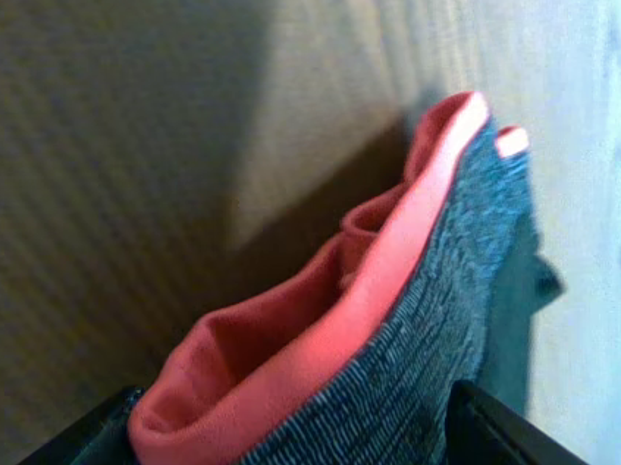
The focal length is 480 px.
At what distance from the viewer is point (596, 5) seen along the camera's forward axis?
0.293 metres

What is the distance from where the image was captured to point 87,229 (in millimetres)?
96

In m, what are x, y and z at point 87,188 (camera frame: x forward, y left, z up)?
(0.095, 0.045, 0.009)

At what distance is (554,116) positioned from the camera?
268 mm

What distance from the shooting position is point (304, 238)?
0.141m

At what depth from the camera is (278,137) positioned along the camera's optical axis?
0.422 ft

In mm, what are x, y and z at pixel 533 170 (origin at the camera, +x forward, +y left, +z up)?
(258, -118, 33)

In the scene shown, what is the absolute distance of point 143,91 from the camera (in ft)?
0.329

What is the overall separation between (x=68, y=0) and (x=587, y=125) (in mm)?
316

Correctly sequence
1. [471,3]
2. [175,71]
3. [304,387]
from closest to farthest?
[304,387] → [175,71] → [471,3]

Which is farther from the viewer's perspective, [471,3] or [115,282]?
[471,3]

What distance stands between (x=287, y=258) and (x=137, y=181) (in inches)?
1.97

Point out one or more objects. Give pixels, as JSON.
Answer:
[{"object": "waistband", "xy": [404, 357]}]

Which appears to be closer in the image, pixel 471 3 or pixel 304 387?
pixel 304 387

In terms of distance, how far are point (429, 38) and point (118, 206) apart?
128 millimetres

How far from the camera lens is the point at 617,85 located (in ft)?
1.132

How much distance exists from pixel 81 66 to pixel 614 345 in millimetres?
505

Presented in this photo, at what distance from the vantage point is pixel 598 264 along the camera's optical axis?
1.222 ft
